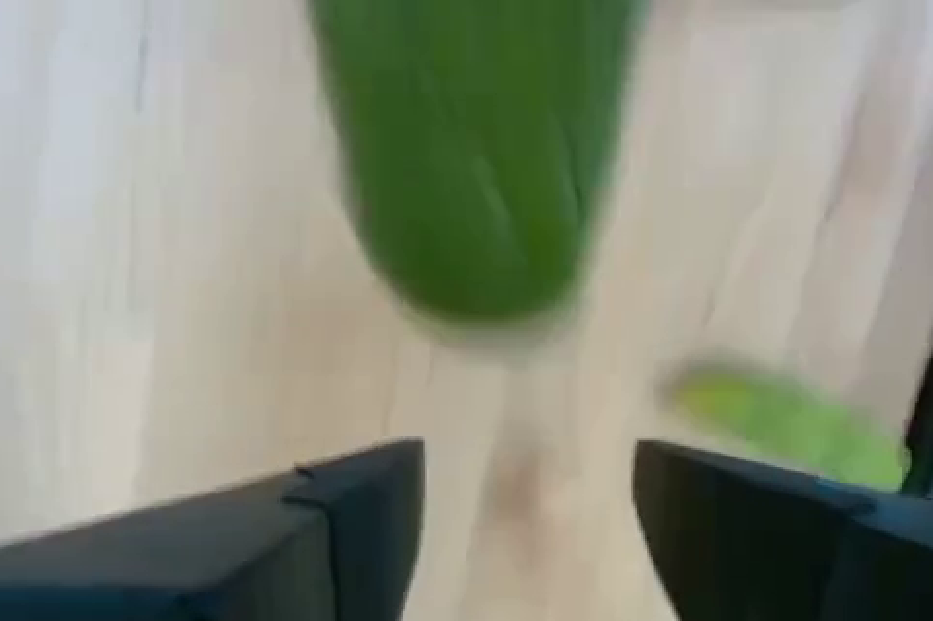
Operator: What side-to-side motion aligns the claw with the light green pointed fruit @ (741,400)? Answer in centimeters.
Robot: 11.3 right
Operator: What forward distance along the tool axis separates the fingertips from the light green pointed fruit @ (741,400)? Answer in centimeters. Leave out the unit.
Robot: 16.8
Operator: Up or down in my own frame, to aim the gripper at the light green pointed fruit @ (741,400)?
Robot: down
